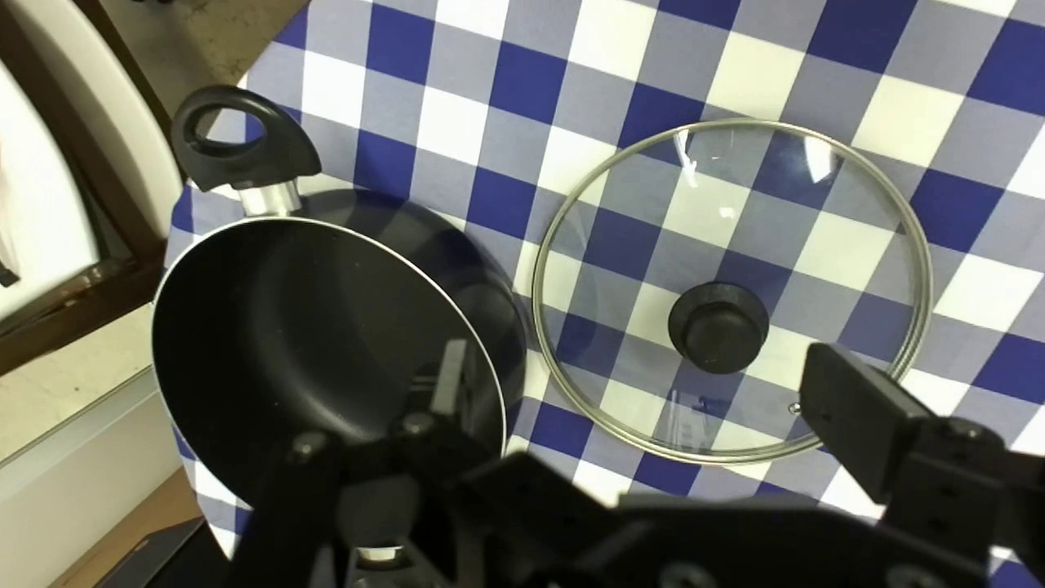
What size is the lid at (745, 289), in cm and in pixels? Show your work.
Physical span ~ 25.0 cm
Edges: (535, 317), (929, 265)
Apparent span = sqrt((929 - 535)**2 + (317 - 265)**2) = 397 px
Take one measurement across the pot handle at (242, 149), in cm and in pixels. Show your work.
Physical span ~ 5.5 cm
Edges: (224, 183), (270, 100)
Apparent span = sqrt((270 - 224)**2 + (183 - 100)**2) = 95 px
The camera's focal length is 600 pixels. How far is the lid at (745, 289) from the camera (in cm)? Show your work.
Depth = focal length * physical span / apparent span = 600 * 25.0 / 397 = 37.8 cm
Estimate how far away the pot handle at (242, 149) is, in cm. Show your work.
Depth = focal length * physical span / apparent span = 600 * 5.5 / 95 = 34.7 cm
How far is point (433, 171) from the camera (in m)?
0.416
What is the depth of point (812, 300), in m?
0.388
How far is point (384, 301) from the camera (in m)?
0.467
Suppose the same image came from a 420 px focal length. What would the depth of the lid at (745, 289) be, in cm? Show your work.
Depth = focal length * physical span / apparent span = 420 * 25.0 / 397 = 26.4 cm
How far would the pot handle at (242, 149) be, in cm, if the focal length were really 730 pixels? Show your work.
Depth = focal length * physical span / apparent span = 730 * 5.5 / 95 = 42.3 cm
